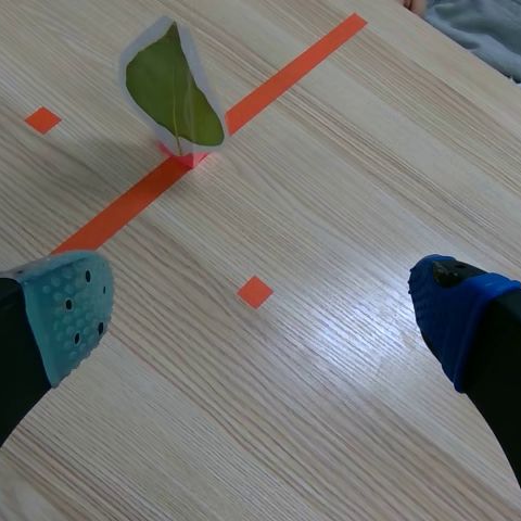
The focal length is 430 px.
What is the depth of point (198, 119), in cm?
30.0
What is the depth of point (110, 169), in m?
0.327
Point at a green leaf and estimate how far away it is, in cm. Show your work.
Pixel: (160, 81)
Edges: (147, 46), (190, 141)
Span in pixels = sqrt((190 - 147)^2 + (141 - 46)^2) = 104 px
Real span: about 6.9 cm
Distance from the camera = focal length * real span / span in pixels = 430 * 6.9 / 104 = 28.5 cm
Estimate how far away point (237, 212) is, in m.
0.337
